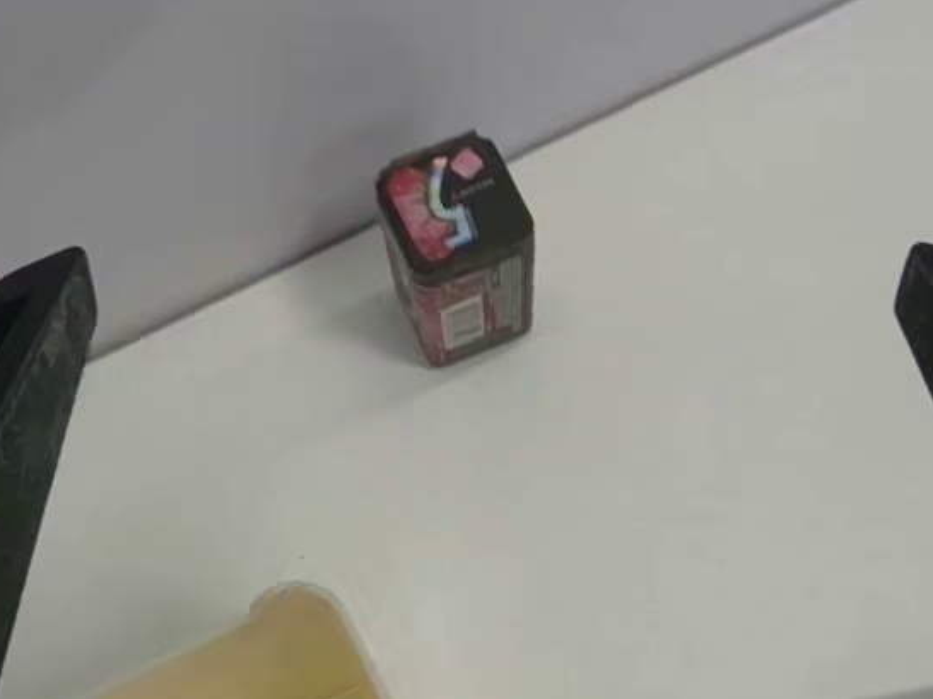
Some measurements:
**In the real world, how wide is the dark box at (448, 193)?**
4.5 cm

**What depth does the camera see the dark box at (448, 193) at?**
34.7 cm

